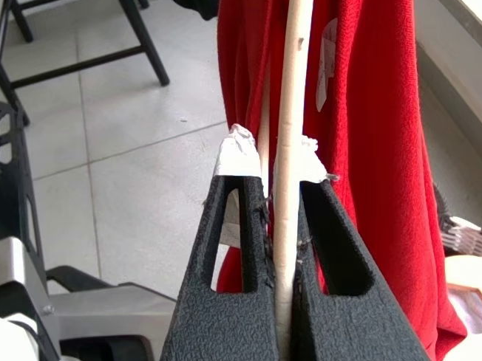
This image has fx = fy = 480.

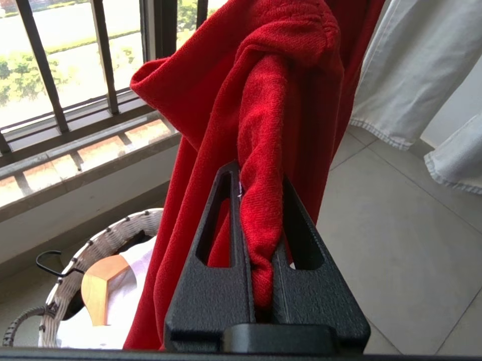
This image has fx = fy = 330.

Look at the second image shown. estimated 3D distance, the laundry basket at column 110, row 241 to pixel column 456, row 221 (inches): 47
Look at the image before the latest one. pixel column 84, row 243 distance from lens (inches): 42
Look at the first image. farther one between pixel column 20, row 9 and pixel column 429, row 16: pixel column 20, row 9
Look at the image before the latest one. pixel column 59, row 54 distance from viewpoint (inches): 57
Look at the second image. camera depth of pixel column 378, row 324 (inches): 37
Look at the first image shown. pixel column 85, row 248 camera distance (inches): 42
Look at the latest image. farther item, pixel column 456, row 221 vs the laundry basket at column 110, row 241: pixel column 456, row 221
